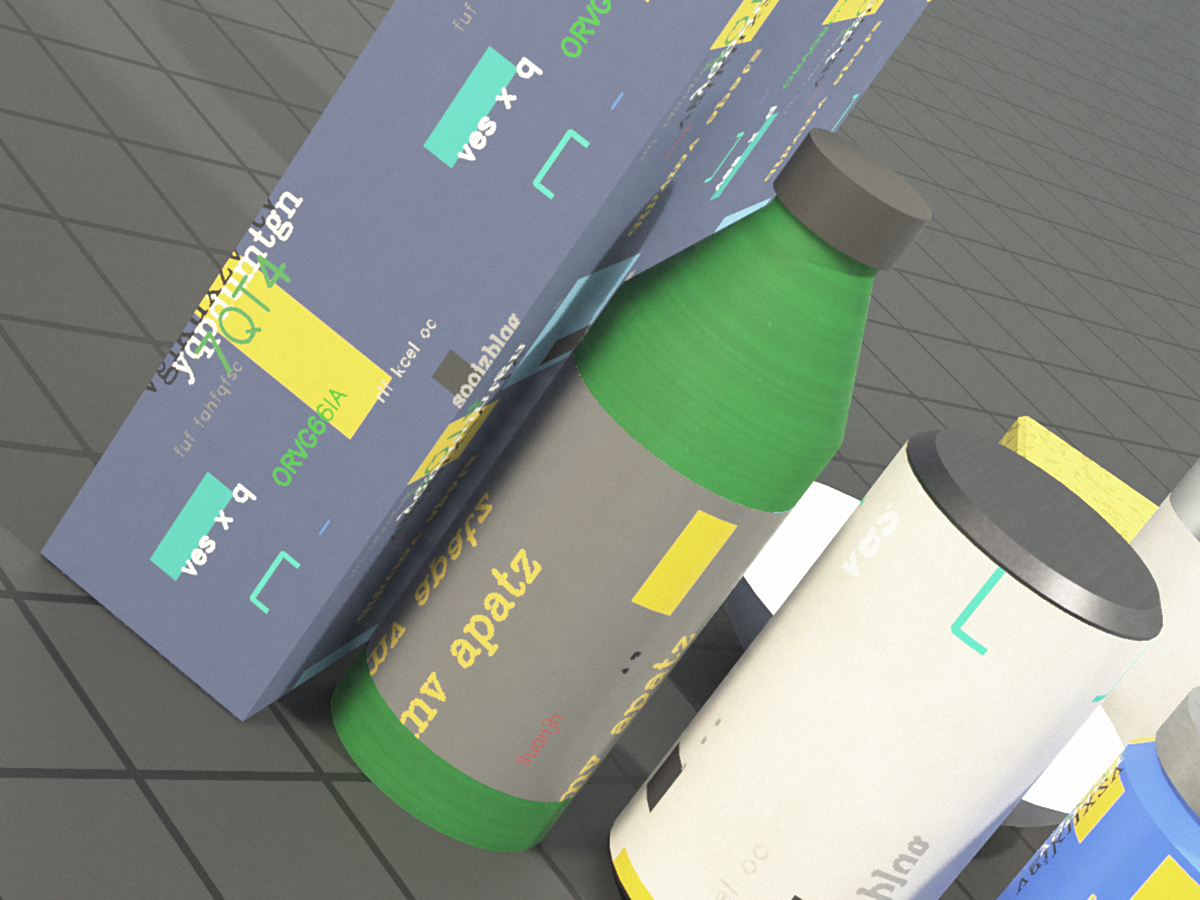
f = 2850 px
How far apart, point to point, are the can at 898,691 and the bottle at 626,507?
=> About 68 mm apart.
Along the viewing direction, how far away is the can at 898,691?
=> Roughly 580 mm from the viewpoint.
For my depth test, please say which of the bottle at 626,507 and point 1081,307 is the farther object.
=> It's point 1081,307.
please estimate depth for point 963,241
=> Close to 1312 mm.
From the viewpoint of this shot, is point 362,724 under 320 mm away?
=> No.
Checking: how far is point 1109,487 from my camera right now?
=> I'd estimate 976 mm.
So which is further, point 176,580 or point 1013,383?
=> I think point 1013,383.
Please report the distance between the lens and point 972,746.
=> Close to 583 mm.
